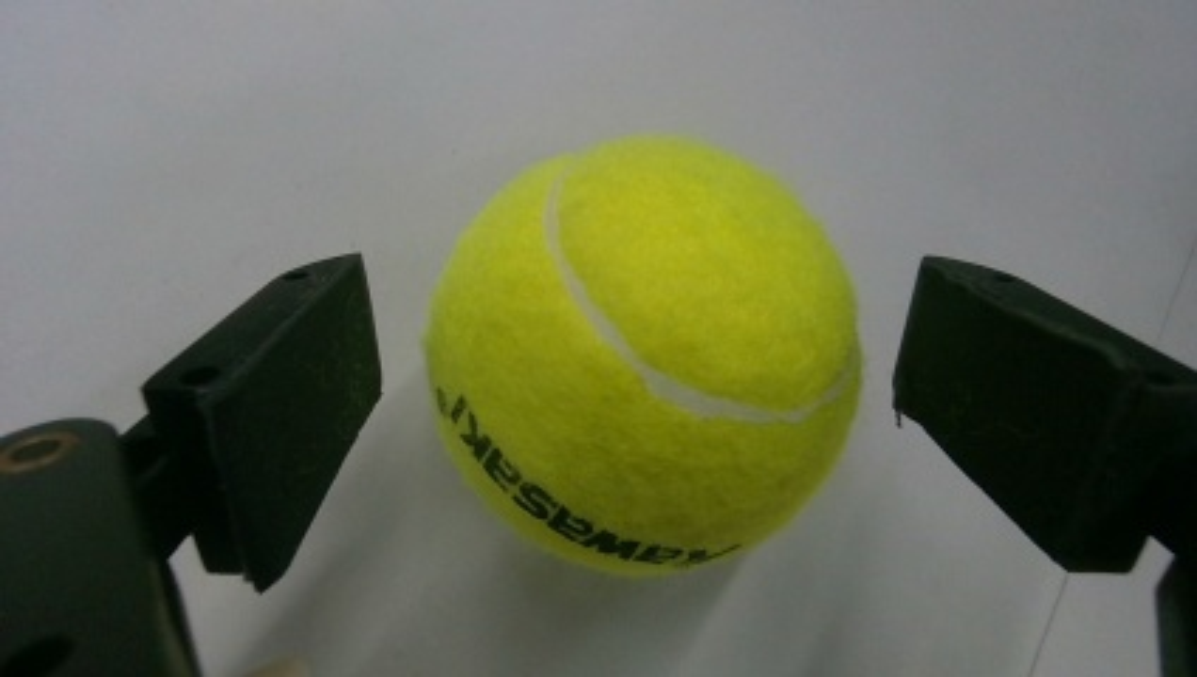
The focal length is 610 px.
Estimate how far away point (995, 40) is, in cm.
20.3
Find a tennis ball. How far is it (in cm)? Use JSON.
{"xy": [642, 351], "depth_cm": 6.8}
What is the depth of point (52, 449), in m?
0.06
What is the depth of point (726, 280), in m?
0.07
